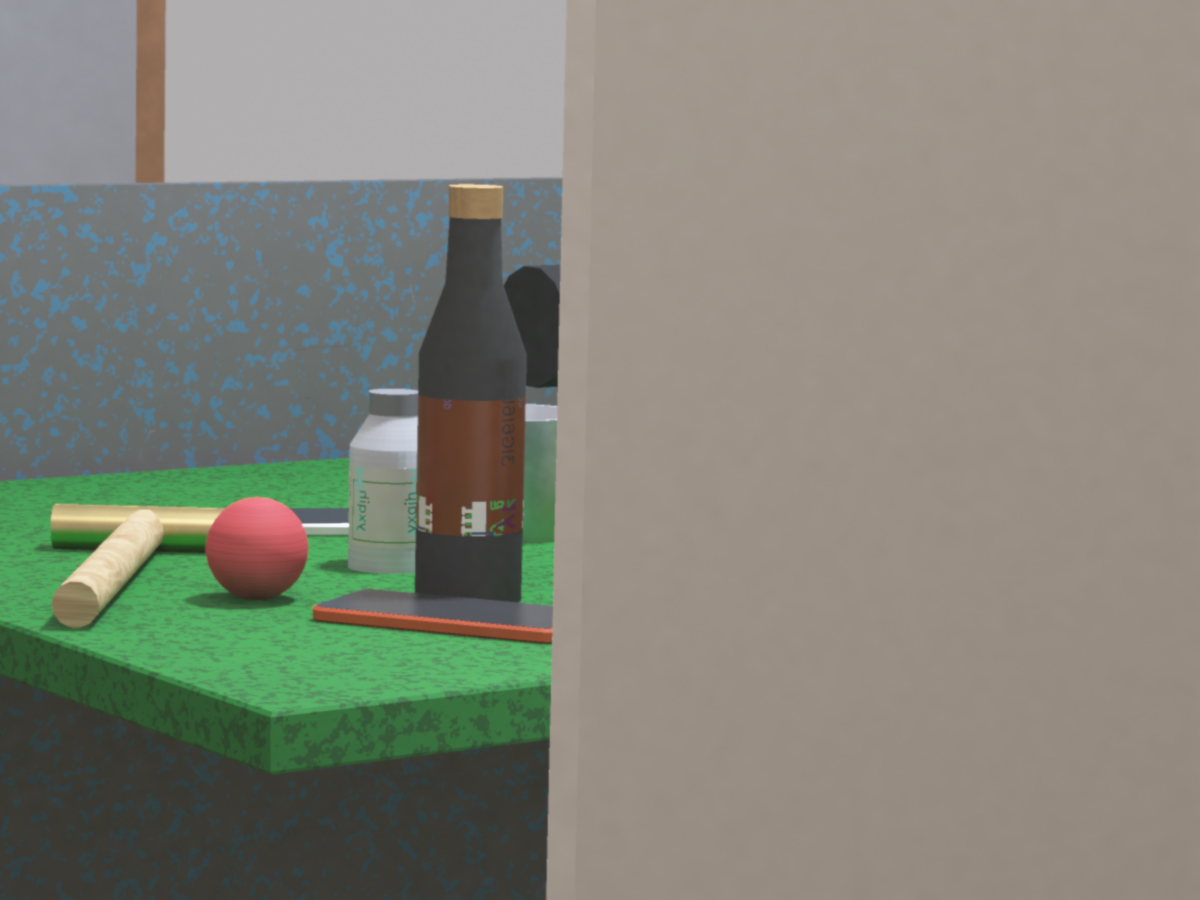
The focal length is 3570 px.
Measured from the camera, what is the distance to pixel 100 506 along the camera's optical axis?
7.011 feet

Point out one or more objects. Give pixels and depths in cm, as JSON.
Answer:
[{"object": "hammer", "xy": [119, 550], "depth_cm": 198.9}, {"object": "phone", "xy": [440, 615], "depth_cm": 189.7}]

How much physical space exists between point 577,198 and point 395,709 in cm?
37.0

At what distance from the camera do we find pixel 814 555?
4.980 feet

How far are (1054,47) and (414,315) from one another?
111.9 centimetres

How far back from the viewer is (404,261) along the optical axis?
261.9 cm

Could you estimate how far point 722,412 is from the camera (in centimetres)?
147.9

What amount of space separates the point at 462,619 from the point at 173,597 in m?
0.19

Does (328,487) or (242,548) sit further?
(328,487)

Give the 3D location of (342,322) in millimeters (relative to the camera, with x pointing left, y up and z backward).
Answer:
(187, 93, -2594)

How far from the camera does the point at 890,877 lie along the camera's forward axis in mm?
1565

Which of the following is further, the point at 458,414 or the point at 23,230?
the point at 23,230

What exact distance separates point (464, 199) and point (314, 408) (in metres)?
0.65

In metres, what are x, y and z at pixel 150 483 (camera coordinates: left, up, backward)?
(0.306, -0.023, -2.430)

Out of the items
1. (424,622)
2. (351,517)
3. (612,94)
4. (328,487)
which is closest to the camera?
(612,94)

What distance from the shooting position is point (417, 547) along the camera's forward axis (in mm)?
1987

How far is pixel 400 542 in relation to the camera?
2077mm

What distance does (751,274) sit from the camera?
4.855 feet
